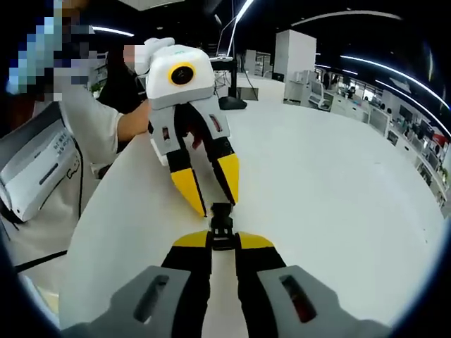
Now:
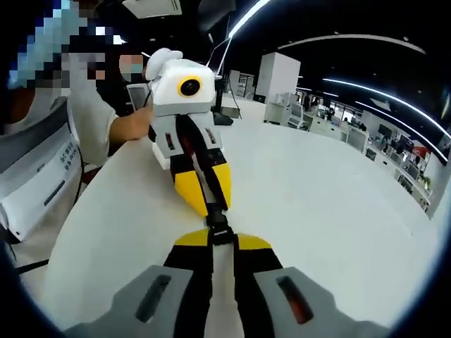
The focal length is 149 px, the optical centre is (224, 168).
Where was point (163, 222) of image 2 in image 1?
[165, 222]
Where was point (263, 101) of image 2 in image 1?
[282, 79]
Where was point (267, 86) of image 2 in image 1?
[284, 65]
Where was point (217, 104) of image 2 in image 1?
[232, 85]
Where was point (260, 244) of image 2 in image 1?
on the gripper
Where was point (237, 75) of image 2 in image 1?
[253, 54]
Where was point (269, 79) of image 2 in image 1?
[286, 57]
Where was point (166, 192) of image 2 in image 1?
[172, 189]
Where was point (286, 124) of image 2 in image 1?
[306, 102]
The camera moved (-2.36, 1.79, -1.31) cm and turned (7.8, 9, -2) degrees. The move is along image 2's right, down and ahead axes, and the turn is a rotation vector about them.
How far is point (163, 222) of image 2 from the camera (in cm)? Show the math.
Same point in image 1: (165, 222)
Lens distortion: too large to triangulate
Depth ≈ 13.5 cm
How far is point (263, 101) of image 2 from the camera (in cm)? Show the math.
Same point in image 1: (282, 79)
Lens distortion: too large to triangulate
Depth ≈ 449.7 cm
